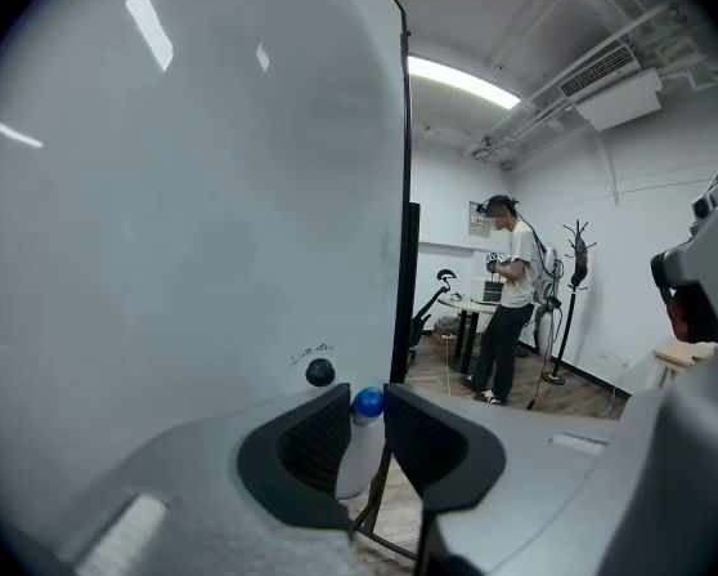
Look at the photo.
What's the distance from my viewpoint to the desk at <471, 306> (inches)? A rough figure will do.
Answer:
68 in
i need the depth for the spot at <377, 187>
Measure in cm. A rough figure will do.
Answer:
21 cm
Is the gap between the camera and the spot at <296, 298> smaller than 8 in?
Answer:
Yes
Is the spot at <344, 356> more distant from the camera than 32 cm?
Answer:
No
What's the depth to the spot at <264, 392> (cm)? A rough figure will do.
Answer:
12 cm
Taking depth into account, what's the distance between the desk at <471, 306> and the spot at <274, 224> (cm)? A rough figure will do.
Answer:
200 cm
